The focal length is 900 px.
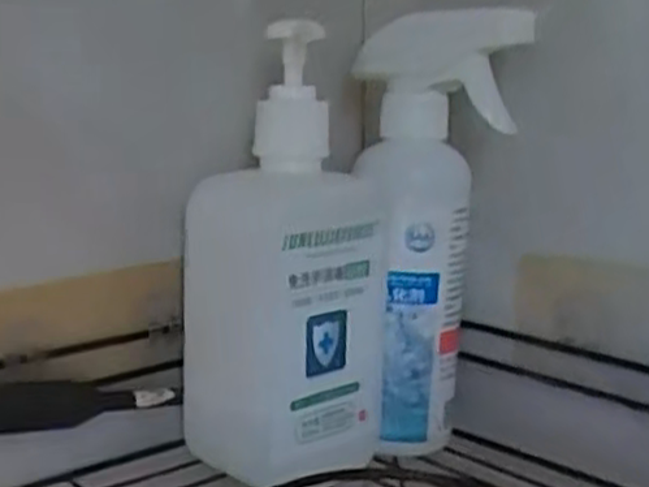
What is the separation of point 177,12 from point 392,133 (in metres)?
0.261

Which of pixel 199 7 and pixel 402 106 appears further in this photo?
pixel 199 7

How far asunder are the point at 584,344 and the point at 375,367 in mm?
98

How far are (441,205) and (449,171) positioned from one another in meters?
0.016

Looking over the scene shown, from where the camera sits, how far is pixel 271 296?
1.206 feet

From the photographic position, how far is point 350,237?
390 mm

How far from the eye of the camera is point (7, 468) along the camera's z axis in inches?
14.02

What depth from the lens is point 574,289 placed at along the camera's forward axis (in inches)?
17.11

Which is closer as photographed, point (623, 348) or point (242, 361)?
point (242, 361)

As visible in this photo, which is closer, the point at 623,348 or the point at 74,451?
the point at 74,451

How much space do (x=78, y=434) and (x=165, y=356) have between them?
6.1 centimetres

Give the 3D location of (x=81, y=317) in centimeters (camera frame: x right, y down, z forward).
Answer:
(-10.5, 3.2, 38.1)

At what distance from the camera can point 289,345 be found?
376mm

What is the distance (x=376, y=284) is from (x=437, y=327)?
4.0cm

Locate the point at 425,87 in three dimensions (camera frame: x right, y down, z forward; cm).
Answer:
(4.6, -7.1, 42.7)

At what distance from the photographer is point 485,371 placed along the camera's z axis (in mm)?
460

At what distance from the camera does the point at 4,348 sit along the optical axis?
0.359 meters

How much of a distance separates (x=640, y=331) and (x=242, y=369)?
0.177 meters

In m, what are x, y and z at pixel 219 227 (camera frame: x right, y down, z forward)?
(-0.043, -0.007, 0.365)

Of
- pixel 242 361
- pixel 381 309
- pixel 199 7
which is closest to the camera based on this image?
pixel 242 361

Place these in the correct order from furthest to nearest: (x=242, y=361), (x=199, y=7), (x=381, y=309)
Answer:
(x=199, y=7) → (x=381, y=309) → (x=242, y=361)

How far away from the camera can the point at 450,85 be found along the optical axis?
0.432 metres

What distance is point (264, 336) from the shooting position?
0.373 metres
